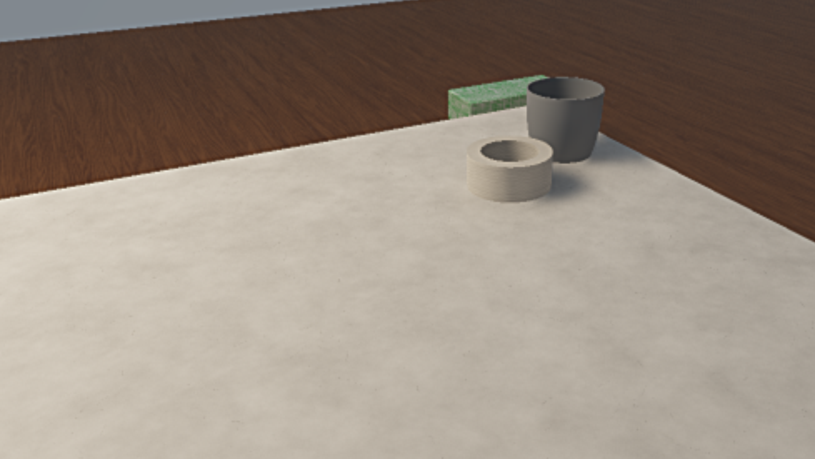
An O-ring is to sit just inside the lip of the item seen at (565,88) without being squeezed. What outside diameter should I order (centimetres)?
10.4
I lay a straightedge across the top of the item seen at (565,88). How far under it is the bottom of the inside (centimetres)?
9.0
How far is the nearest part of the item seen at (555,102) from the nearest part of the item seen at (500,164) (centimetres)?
3.4
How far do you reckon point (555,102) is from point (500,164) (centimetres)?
14.1
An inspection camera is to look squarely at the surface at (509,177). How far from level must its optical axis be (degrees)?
0
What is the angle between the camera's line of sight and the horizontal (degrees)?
27
